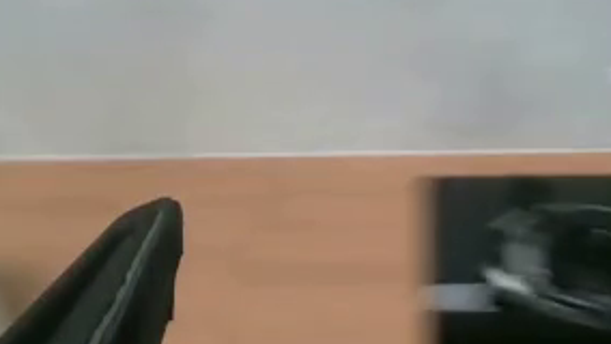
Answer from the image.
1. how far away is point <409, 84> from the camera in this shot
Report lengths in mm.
877
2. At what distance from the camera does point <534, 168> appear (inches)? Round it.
33
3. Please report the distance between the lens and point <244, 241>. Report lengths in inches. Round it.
30
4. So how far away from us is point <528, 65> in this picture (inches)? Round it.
33
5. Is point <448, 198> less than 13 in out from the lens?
no
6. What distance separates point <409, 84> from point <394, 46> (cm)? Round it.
5
